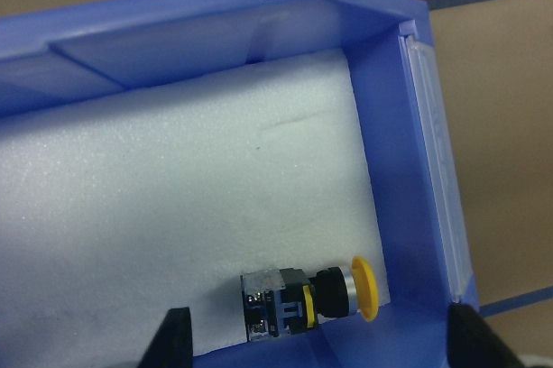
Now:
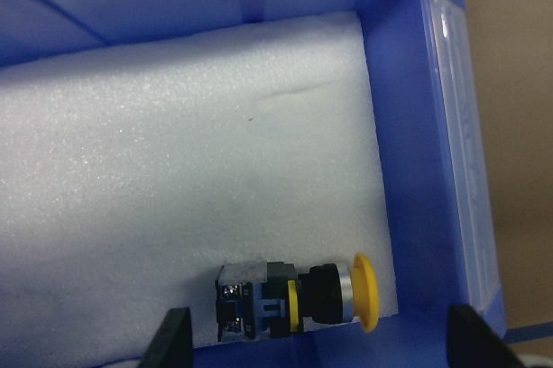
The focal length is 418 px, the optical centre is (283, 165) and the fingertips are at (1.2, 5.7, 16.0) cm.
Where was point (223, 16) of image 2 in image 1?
[231, 61]
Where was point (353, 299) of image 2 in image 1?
[356, 296]
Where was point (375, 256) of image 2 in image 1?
[369, 256]
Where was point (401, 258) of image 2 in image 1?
[391, 256]
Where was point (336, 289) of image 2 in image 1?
[342, 288]
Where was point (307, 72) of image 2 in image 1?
[304, 104]
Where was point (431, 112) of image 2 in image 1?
[412, 136]
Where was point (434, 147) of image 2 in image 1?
[415, 165]
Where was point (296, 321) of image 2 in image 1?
[312, 319]
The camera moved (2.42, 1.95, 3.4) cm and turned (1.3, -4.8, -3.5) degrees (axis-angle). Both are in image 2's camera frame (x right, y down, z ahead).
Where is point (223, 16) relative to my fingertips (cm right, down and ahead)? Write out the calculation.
Match in image 1: (231, 61)
Lens distortion: small
Without the rotation = (231, 61) rotated by (-1.3, 4.8, 3.5) degrees = (273, 70)
Disparity in y = 70 - 16 = 54 px
Pixels from centre = 70 - 165 = -95 px
Depth = (focal length × move down - pixels from centre × move ahead) / disparity = (418 × 1.95 - (-95) × 3.4) / 54 = (815.1 - (-323)) / 54 = 1138.1 / 54 = 21.1 cm
Right of the camera = (x - centre x) × depth / focal length = (223 - 283) × 21.1 / 418 = -3.0 cm
Down from the camera = (y - centre y) × depth / focal length = (16 - 165) × 21.1 / 418 = -7.5 cm
Offset = (right, down, depth) - fingertips = (-3.0, -7.5, 21.1) - (1.2, 5.7, 16.0) = (-4.2, -13.2, 5.1) cm
Would closing now pinch that exact spot? no
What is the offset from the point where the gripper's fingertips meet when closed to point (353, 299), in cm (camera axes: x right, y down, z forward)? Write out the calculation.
Match in image 1: (356, 296)
Lens distortion: small
Without the rotation = (356, 296) rotated by (-1.3, 4.8, 3.5) degrees = (385, 314)
Disparity in x = 385 - 353 = 32 px
Pixels from centre = 385 - 283 = 102 px
Depth = (focal length × move right - pixels from centre × move ahead) / disparity = (418 × 2.42 - 102 × 3.4) / 32 = (1011.56 - 346.8) / 32 = 664.76 / 32 = 20.8 cm
Right of the camera = (x - centre x) × depth / focal length = (353 - 283) × 20.8 / 418 = 3.5 cm
Down from the camera = (y - centre y) × depth / focal length = (299 - 165) × 20.8 / 418 = 6.7 cm
Offset = (right, down, depth) - fingertips = (3.5, 6.7, 20.8) - (1.2, 5.7, 16.0) = (2.3, 1.0, 4.8) cm
Would closing now pinch that exact spot? no
